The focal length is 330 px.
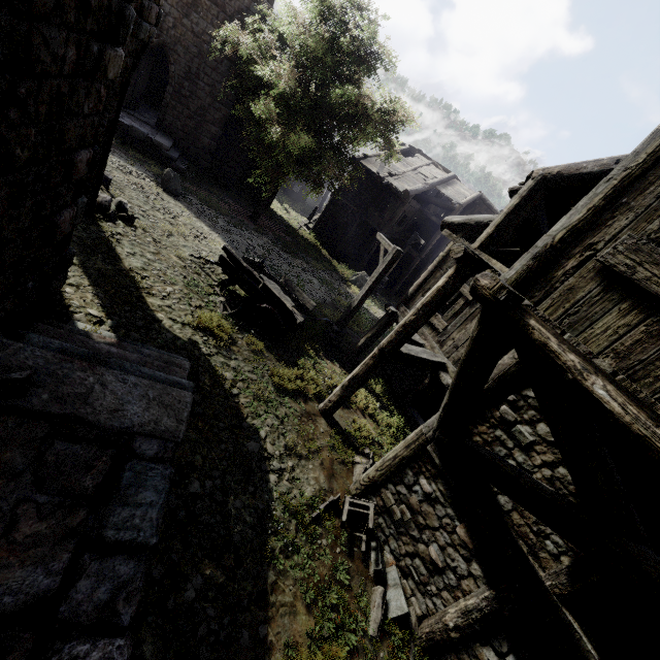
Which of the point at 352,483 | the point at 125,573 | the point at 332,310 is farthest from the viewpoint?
the point at 332,310

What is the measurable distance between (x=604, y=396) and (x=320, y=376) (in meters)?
8.07

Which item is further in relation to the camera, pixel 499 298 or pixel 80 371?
pixel 80 371

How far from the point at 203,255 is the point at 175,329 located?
16.8 feet

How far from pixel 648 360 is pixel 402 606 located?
17.6 feet

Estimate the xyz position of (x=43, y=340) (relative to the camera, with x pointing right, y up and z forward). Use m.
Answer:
(-3.74, -0.14, 4.32)

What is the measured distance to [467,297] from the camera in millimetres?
9062

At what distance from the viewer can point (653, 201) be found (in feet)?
9.60

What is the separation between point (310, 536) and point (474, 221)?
28.6 ft

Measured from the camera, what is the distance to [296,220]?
3075cm

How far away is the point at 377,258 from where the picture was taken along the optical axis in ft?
94.6

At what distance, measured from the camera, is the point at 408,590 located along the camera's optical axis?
19.2ft

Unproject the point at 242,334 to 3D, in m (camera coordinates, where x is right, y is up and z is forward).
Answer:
(-2.48, -0.13, 9.38)

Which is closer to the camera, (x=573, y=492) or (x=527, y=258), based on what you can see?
(x=527, y=258)

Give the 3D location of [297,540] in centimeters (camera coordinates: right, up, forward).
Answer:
(-54, -350, 547)

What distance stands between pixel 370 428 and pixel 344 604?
183 inches

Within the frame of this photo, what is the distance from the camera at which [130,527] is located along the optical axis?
305cm

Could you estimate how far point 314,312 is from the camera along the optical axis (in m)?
14.2

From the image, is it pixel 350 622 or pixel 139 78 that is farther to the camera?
pixel 139 78

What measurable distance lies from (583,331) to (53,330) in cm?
669

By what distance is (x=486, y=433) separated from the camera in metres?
5.54

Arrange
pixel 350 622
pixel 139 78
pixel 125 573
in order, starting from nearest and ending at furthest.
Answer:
pixel 125 573, pixel 350 622, pixel 139 78

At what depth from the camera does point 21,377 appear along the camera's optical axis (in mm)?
3297
